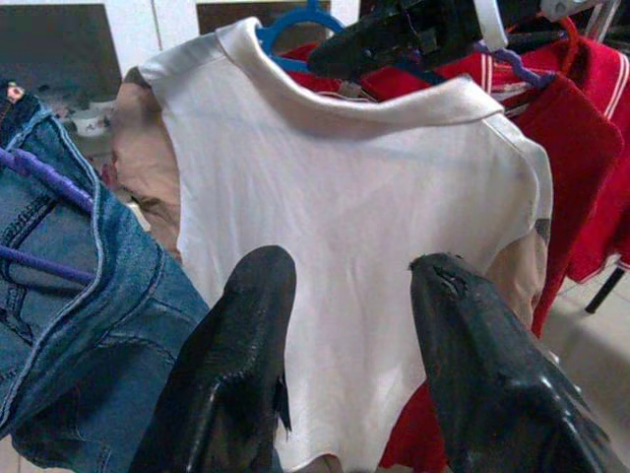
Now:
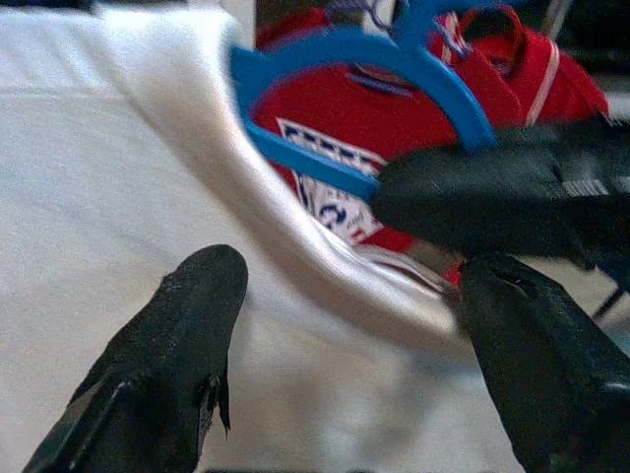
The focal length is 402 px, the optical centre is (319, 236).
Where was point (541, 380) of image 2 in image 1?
on the gripper
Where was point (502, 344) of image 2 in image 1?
on the gripper
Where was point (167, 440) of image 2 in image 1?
on the gripper
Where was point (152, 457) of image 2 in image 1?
on the gripper
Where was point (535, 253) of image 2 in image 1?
on the gripper
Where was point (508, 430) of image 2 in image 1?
on the gripper
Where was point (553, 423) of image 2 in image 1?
on the gripper
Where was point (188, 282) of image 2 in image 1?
on the gripper
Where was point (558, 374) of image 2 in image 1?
on the gripper
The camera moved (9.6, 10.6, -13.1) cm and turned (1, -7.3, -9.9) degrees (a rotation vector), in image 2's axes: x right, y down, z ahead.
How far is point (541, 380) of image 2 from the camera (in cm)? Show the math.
Same point in image 1: it moves with the camera, so can't triangulate
Depth ≈ 6.5 cm
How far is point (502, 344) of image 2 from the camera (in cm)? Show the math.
Same point in image 1: it moves with the camera, so can't triangulate
Depth ≈ 7.8 cm
